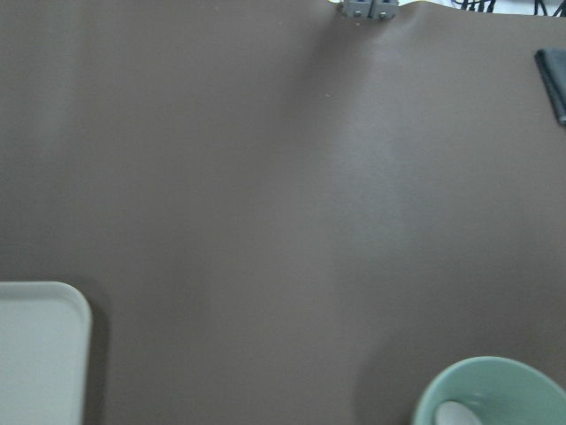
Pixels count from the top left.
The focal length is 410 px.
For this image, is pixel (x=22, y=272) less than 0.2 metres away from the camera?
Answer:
no
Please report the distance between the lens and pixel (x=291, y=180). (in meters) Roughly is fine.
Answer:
0.42 metres
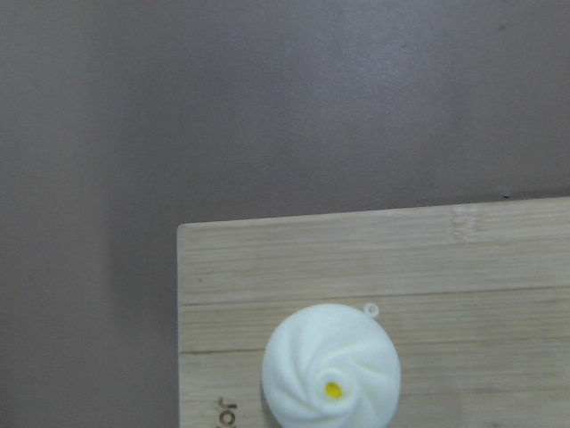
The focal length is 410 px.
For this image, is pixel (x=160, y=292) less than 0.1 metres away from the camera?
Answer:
no
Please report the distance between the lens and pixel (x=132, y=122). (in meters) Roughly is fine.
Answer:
0.24 metres
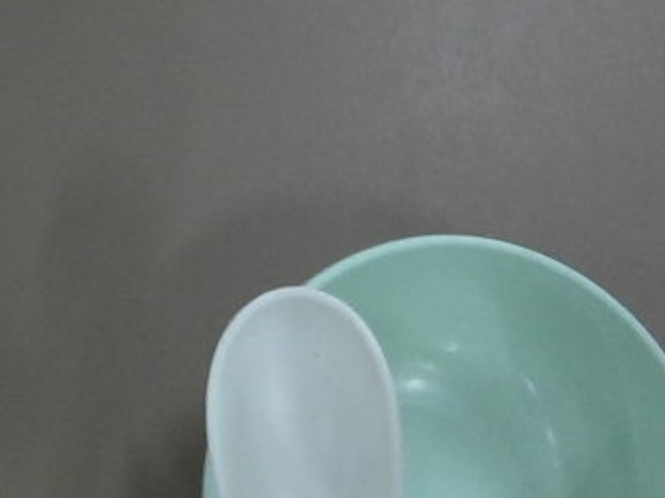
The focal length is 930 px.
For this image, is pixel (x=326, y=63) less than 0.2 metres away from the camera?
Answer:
no
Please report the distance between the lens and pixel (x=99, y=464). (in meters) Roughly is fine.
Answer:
0.27 metres
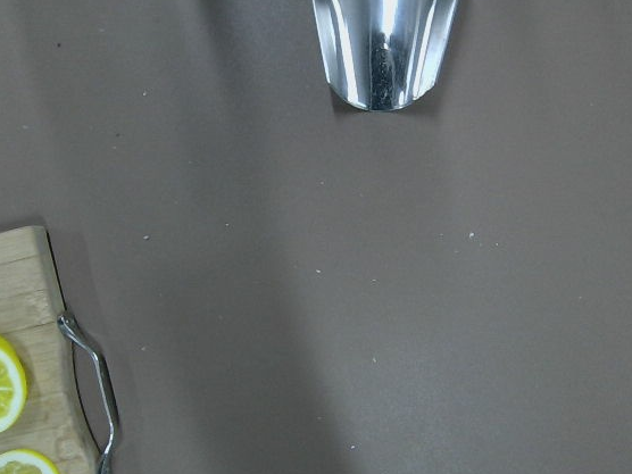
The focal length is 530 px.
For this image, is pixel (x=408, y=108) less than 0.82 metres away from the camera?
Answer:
yes
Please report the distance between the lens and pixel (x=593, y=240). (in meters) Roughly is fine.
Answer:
0.34 metres
